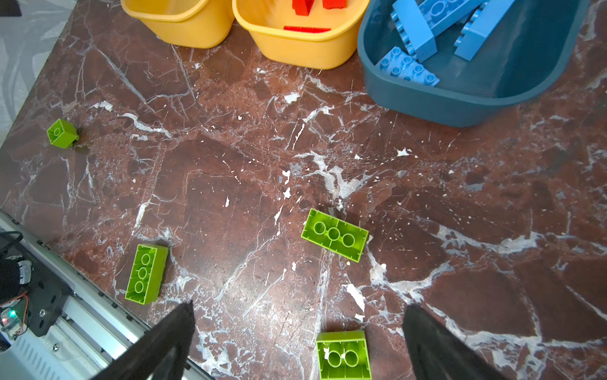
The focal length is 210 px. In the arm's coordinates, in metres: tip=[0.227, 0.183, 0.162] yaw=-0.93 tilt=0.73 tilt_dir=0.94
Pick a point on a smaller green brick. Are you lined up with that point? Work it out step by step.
Smaller green brick: pixel (327, 231)
Going straight down, the gripper lands at: (328, 270)
Gap right in the image ≈ 0.003 m
Gap up in the image ≈ 0.039 m
Image right, in the arm's axes = (cos(yaw), sin(yaw)) = (cos(-0.93), sin(-0.93)) = (0.598, -0.802)
Image up, in the arm's axes = (-sin(yaw), cos(yaw)) = (0.802, 0.598)
Move = gap right × image right + gap up × image up = 0.003 × (0.598, -0.802) + 0.039 × (0.802, 0.598) = (0.033, 0.021) m
New position = tip + move = (0.227, 0.183) + (0.033, 0.021) = (0.260, 0.204) m
Distance to move = √(0.033² + 0.021²) = 0.039 m
Lined up (within 0.02 m)? 0.039 ≥ 0.02, so no
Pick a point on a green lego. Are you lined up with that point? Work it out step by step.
Green lego: pixel (150, 256)
Going straight down, the gripper lands at: (328, 270)
Gap right in the image ≈ -0.225 m
Gap up in the image ≈ 0.012 m
Image right, in the arm's axes = (cos(yaw), sin(yaw)) = (cos(-0.93), sin(-0.93)) = (0.598, -0.802)
Image up, in the arm's axes = (-sin(yaw), cos(yaw)) = (0.802, 0.598)
Move = gap right × image right + gap up × image up = -0.225 × (0.598, -0.802) + 0.012 × (0.802, 0.598) = (-0.125, 0.188) m
New position = tip + move = (0.227, 0.183) + (-0.125, 0.188) = (0.102, 0.371) m
Distance to move = √((-0.125)² + 0.188²) = 0.226 m
Lined up (within 0.02 m)? 0.226 ≥ 0.02, so no
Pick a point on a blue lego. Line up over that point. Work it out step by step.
Blue lego: pixel (487, 16)
Going straight down, the gripper lands at: (328, 270)
Gap right in the image ≈ 0.173 m
Gap up in the image ≈ 0.237 m
Image right, in the arm's axes = (cos(yaw), sin(yaw)) = (cos(-0.93), sin(-0.93)) = (0.598, -0.802)
Image up, in the arm's axes = (-sin(yaw), cos(yaw)) = (0.802, 0.598)
Move = gap right × image right + gap up × image up = 0.173 × (0.598, -0.802) + 0.237 × (0.802, 0.598) = (0.294, 0.003) m
New position = tip + move = (0.227, 0.183) + (0.294, 0.003) = (0.521, 0.186) m
Distance to move = √(0.294² + 0.003²) = 0.294 m
Lined up before the move (within 0.02 m)? 0.294 ≥ 0.02, so no
